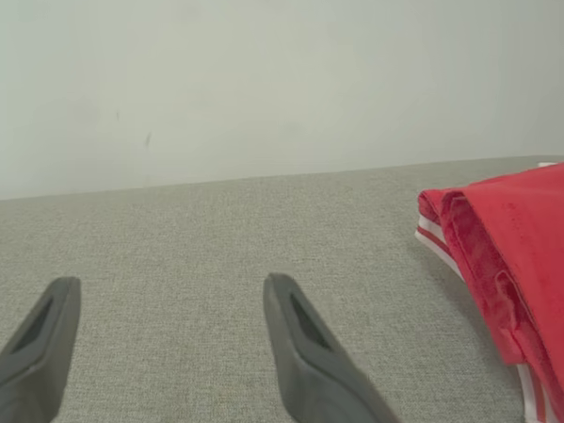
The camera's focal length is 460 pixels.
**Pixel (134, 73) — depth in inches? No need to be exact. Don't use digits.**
twenty-two inches

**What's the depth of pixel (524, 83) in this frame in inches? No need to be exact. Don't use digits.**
twenty-four inches

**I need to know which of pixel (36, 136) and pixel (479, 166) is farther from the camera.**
pixel (36, 136)

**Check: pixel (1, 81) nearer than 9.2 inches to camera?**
no

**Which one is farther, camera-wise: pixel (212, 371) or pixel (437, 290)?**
pixel (437, 290)

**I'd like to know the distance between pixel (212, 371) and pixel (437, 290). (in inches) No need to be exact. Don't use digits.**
six inches

